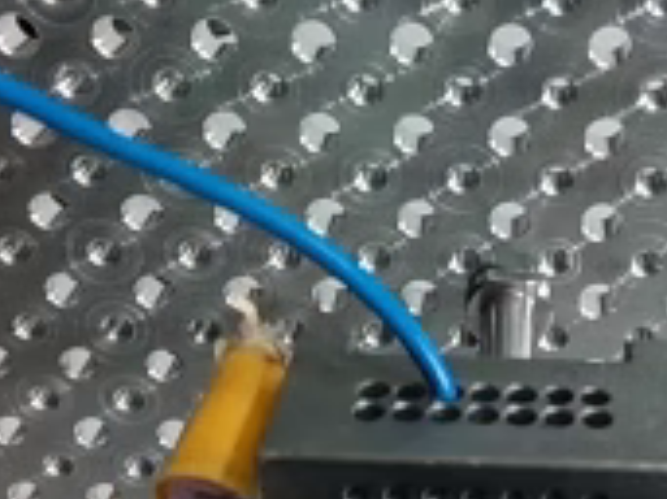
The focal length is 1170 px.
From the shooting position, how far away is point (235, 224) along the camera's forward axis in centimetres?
26.3

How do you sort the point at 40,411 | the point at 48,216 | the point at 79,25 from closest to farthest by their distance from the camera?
the point at 79,25 → the point at 48,216 → the point at 40,411

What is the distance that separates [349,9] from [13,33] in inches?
2.77

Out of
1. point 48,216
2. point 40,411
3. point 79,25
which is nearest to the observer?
point 79,25

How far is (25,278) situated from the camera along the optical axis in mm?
278

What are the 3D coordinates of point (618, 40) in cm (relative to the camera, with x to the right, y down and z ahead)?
(5.7, -4.2, 22.9)

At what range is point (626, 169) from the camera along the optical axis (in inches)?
9.52

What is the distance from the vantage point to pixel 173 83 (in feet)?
0.822

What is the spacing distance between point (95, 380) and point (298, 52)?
98 mm

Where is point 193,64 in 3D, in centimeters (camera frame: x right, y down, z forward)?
(-2.8, -3.8, 24.6)

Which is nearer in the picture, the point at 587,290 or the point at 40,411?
the point at 587,290

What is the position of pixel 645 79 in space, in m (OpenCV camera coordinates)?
(0.063, -0.034, 0.232)

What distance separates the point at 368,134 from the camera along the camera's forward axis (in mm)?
247

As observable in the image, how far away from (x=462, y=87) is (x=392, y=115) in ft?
0.052

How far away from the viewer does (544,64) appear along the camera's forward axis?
0.234m

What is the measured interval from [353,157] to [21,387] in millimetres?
102

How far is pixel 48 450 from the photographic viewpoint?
302 millimetres

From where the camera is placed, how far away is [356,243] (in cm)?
26.1

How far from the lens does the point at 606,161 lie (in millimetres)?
242

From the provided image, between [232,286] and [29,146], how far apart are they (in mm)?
52

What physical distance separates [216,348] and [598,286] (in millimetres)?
90
